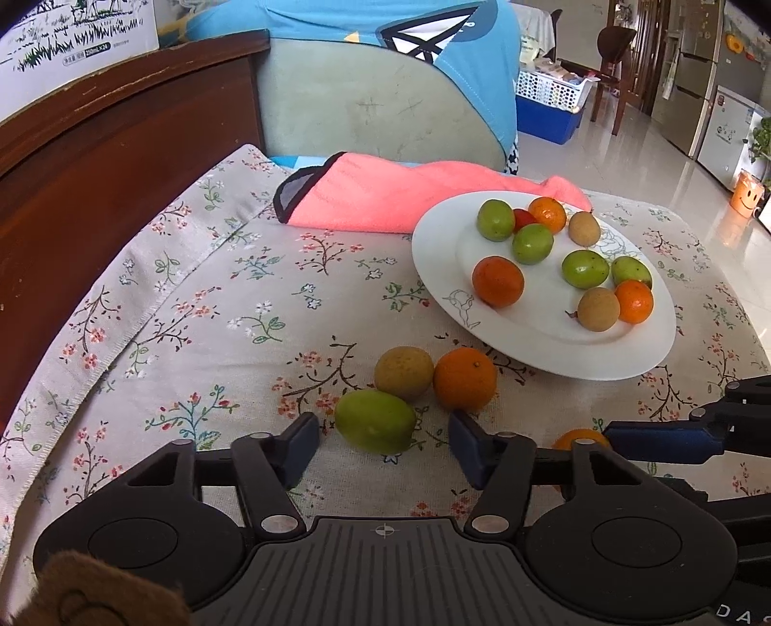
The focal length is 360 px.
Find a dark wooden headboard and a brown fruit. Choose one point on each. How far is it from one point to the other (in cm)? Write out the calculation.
Dark wooden headboard: at (111, 159), depth: about 19.0 cm
Brown fruit: at (403, 373), depth: about 16.5 cm
Offset in the image plane: about 26.4 cm
Depth offset = 19.0 - 16.5 = 2.5 cm
Distance = sqrt(offset in the image plane^2 + depth offset^2) = sqrt(26.4^2 + 2.5^2) = 26.5 cm
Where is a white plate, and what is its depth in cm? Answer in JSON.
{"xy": [436, 269], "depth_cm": 22.3}
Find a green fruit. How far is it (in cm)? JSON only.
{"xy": [375, 420], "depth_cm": 14.8}
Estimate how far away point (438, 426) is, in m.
0.17
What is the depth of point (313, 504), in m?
0.14
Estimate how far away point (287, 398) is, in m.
0.18
